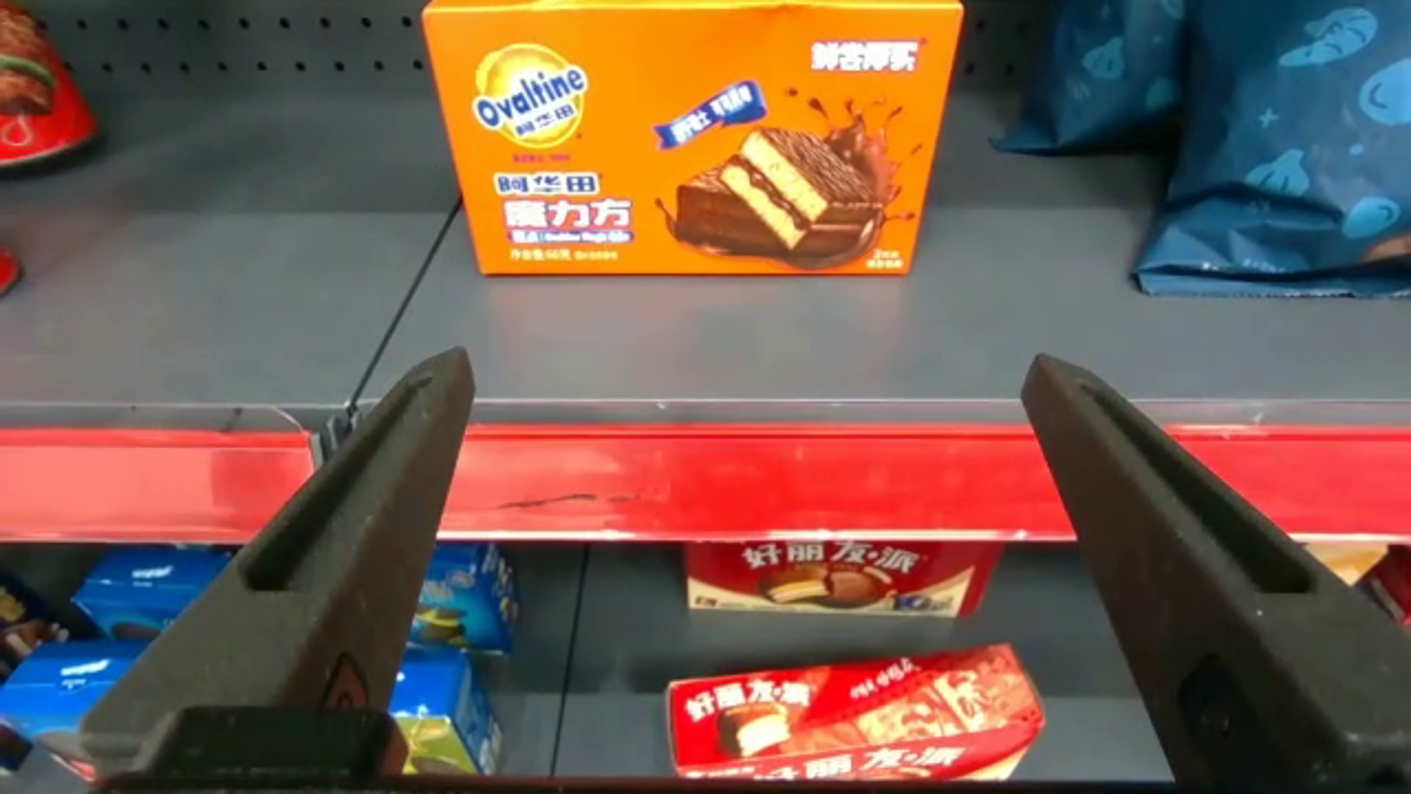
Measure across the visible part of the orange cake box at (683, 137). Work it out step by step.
True size ≈ 18.3 cm
Endpoints: (450, 137), (935, 137)
Size in the image = 935 - 450 = 485 px
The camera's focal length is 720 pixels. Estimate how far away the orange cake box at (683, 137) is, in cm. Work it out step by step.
Distance = focal length * true size / size in the image = 720 * 18.3 / 485 = 27.2 cm
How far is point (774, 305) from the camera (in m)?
0.29
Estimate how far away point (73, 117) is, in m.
0.38
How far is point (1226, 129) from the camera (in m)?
0.29
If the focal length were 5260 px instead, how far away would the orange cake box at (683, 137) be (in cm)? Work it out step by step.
Distance = focal length * true size / size in the image = 5260 * 18.3 / 485 = 198.5 cm
